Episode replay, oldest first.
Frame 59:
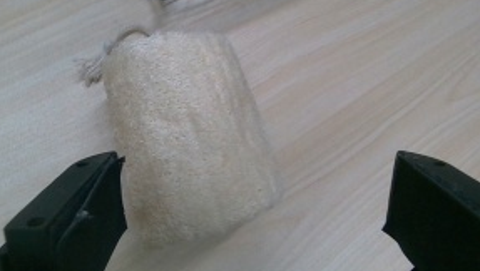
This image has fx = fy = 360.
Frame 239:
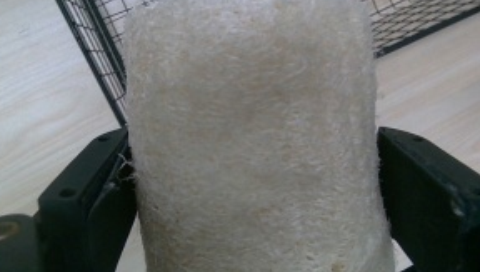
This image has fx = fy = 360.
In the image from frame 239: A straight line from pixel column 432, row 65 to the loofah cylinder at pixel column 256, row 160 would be 11 inches long.
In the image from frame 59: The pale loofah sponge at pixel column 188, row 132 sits 5 inches from the camera.
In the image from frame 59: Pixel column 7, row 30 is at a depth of 7 inches.
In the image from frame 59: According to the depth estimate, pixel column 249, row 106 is 6 inches from the camera.
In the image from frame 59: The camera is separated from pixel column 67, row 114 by 7 inches.
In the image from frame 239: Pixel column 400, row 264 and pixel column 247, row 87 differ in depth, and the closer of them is pixel column 247, row 87.
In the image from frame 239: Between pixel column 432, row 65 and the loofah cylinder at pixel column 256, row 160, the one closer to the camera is the loofah cylinder at pixel column 256, row 160.
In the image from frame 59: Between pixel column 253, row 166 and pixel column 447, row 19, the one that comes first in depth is pixel column 253, row 166.
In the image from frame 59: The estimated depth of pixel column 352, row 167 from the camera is 9 inches.
